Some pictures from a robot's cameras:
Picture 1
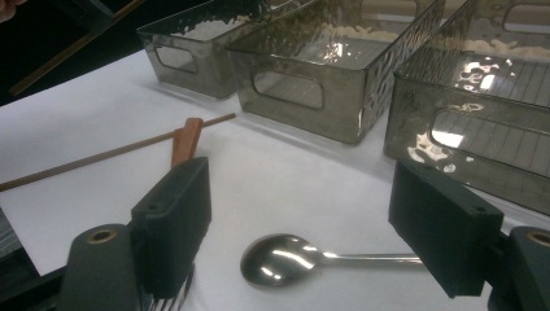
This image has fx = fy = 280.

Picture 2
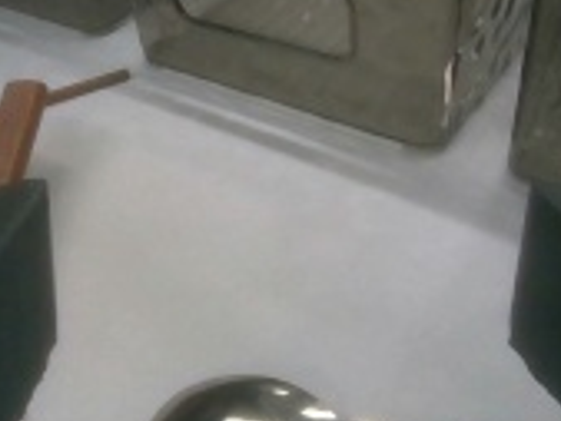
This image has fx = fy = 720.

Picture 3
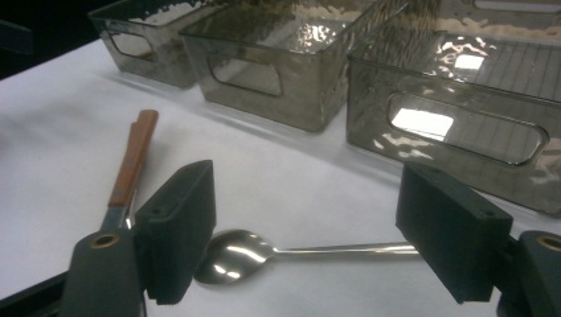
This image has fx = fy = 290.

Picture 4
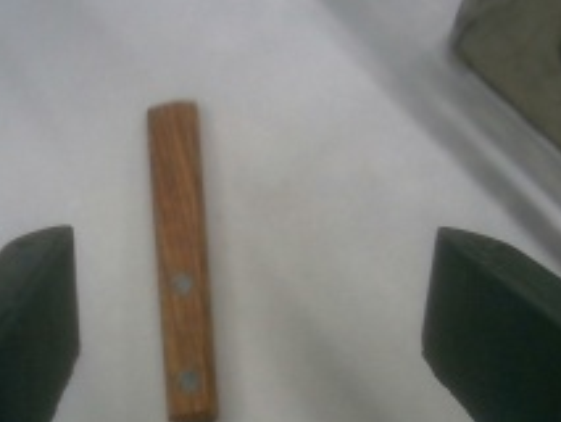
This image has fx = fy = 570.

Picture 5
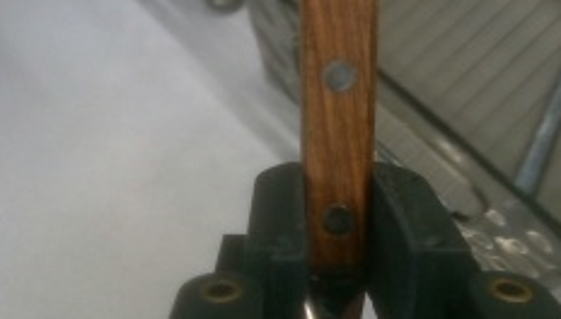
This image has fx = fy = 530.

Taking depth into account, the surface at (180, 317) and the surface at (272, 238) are 2 centimetres apart.
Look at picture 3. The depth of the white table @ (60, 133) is 32 centimetres.
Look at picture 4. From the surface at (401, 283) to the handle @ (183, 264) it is 6 centimetres.
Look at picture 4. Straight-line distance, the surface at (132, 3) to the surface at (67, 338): 15 centimetres.
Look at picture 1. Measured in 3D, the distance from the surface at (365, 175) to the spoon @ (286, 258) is 10 centimetres.
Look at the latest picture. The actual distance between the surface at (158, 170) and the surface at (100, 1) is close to 10 centimetres.
